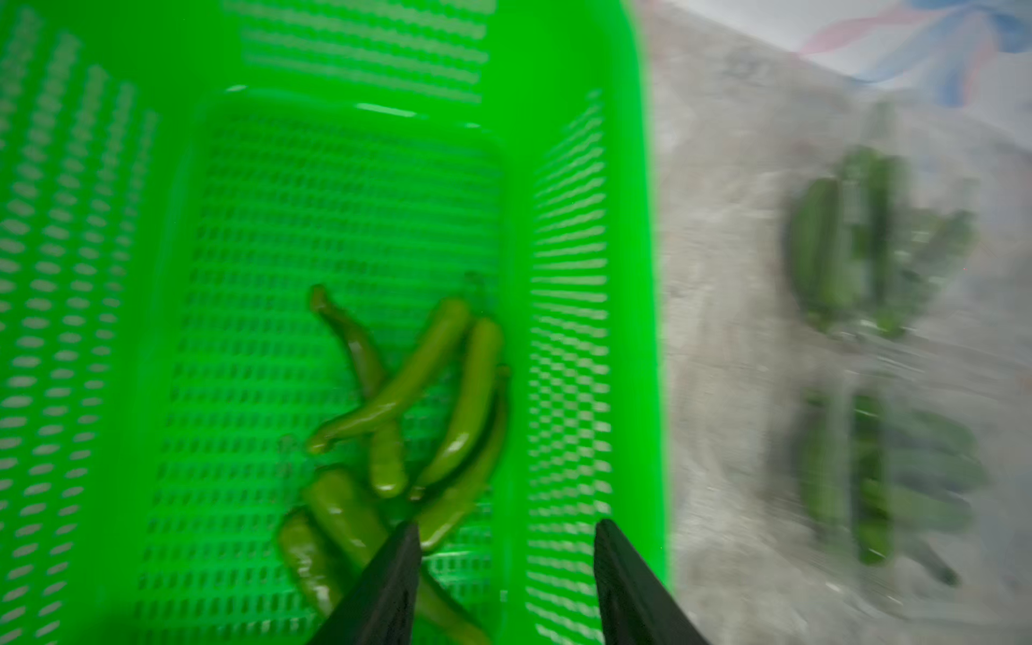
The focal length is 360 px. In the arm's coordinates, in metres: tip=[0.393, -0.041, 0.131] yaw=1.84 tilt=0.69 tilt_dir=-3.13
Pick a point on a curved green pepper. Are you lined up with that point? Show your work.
Curved green pepper: at (449, 321)
Spot straight below the gripper: (471, 470)
Offset right in the picture ~ -0.014 m
Offset up in the picture ~ 0.071 m
Picture right, in the arm's axes = (cos(yaw), sin(yaw)) = (cos(1.84), sin(1.84)) = (-0.266, 0.964)
Picture up, in the arm's axes = (-sin(yaw), cos(yaw)) = (-0.964, -0.266)
Move = offset right * picture right + offset up * picture up = -0.014 * (-0.266, 0.964) + 0.071 * (-0.964, -0.266) = (-0.065, -0.032) m
Target = tip + move = (0.393, -0.041) + (-0.065, -0.032) = (0.328, -0.073) m
Distance to move = sqrt((-0.065)**2 + (-0.032)**2) = 0.072 m
Lined up (within 0.02 m)? 0.072 >= 0.02, so no
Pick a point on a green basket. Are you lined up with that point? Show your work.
Green basket: at (242, 151)
Spot straight below the gripper: (471, 470)
Offset right in the picture ~ -0.134 m
Offset up in the picture ~ 0.167 m
Picture right, in the arm's axes = (cos(yaw), sin(yaw)) = (cos(1.84), sin(1.84)) = (-0.266, 0.964)
Picture up, in the arm's axes = (-sin(yaw), cos(yaw)) = (-0.964, -0.266)
Move = offset right * picture right + offset up * picture up = -0.134 * (-0.266, 0.964) + 0.167 * (-0.964, -0.266) = (-0.125, -0.174) m
Target = tip + move = (0.393, -0.041) + (-0.125, -0.174) = (0.268, -0.215) m
Distance to move = sqrt((-0.125)**2 + (-0.174)**2) = 0.214 m
Lined up (within 0.02 m)? 0.214 >= 0.02, so no
